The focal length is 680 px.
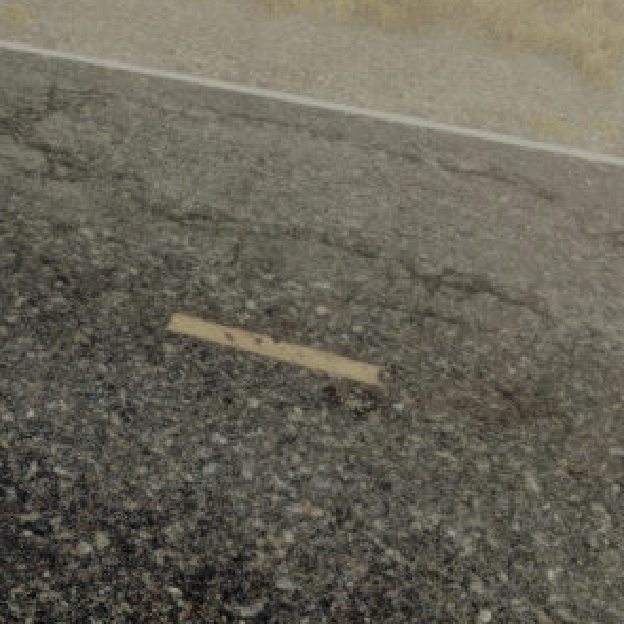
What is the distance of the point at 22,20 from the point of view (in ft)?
27.4

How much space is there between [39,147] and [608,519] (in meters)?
5.77

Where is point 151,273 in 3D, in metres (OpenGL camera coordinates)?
(-1.39, 0.32, -5.59)

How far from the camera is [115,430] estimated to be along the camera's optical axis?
4607 mm

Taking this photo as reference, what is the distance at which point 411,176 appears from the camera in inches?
277

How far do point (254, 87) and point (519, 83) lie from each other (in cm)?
329

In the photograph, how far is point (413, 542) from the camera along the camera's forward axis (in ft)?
14.8

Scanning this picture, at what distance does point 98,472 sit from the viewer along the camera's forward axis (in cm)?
439

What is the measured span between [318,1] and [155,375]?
273 inches

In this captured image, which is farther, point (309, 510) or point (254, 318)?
point (254, 318)

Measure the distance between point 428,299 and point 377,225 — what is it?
944 millimetres

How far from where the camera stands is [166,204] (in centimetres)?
619

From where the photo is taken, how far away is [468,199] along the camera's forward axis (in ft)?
22.6

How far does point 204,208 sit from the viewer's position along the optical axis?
6.23 meters

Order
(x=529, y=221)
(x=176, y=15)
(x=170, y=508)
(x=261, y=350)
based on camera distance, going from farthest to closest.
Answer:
(x=176, y=15) > (x=529, y=221) > (x=261, y=350) > (x=170, y=508)

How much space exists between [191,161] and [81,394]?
9.53ft

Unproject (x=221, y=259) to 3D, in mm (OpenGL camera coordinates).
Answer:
(-822, 459, -5829)

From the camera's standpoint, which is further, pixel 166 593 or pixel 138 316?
pixel 138 316

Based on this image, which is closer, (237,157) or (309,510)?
(309,510)

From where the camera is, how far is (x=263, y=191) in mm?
6526

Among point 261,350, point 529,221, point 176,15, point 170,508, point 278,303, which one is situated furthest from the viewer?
point 176,15

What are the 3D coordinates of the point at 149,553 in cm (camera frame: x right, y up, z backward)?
(-104, -152, -414)

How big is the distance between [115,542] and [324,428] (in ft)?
5.42
